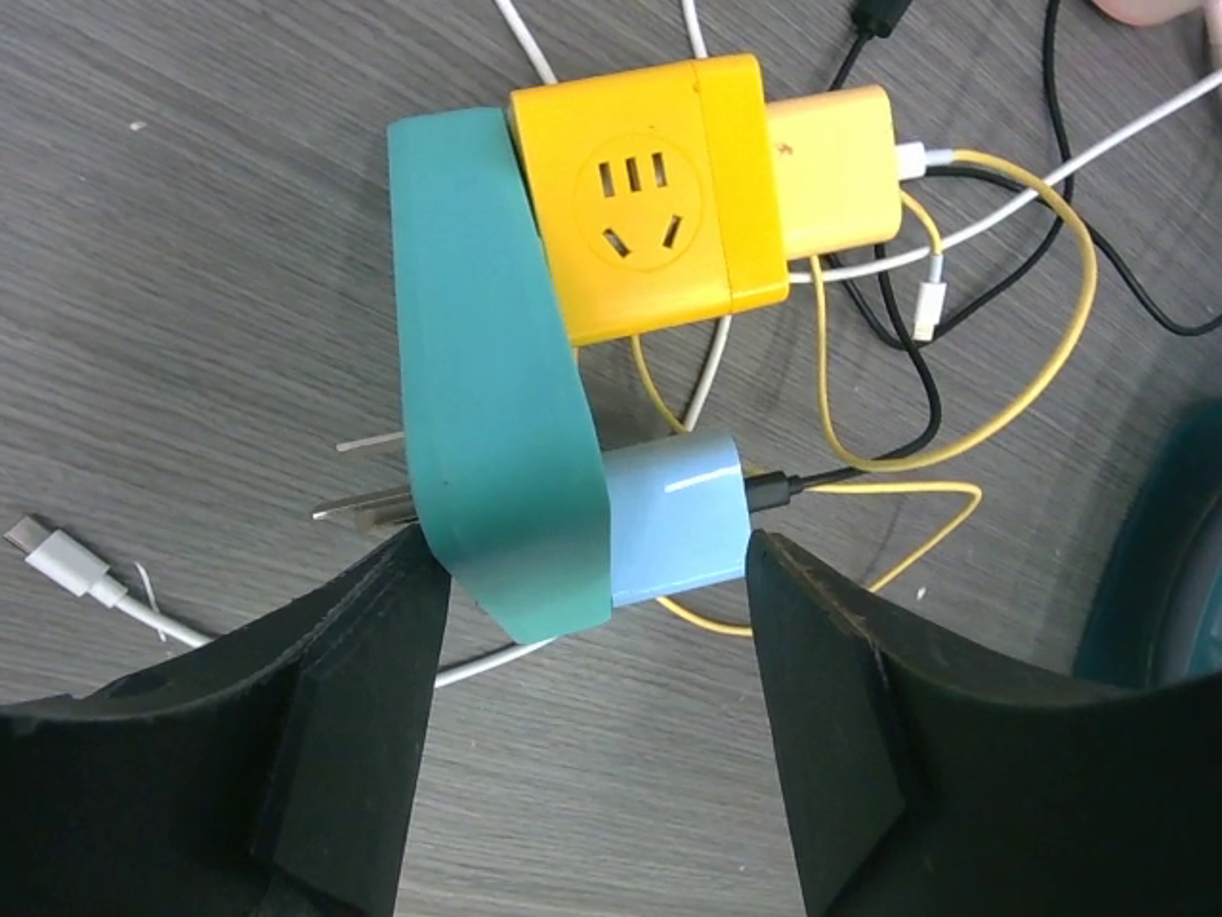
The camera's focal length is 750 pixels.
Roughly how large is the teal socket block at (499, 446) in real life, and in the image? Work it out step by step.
Actual size: about 13.0 cm
Edges: (422, 117), (545, 637)
Size in pixels = sqrt((545 - 422)^2 + (637 - 117)^2) = 534 px
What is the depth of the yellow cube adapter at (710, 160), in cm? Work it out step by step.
Actual size: about 5.8 cm
Edges: (689, 62), (743, 310)
Size in pixels = sqrt((743 - 689)^2 + (310 - 62)^2) = 254 px
Distance = focal length * actual size / size in pixels = 750 * 5.8 / 254 = 17.1 cm
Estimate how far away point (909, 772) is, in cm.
7.3
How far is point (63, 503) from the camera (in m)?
0.194
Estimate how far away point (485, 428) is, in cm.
12.2
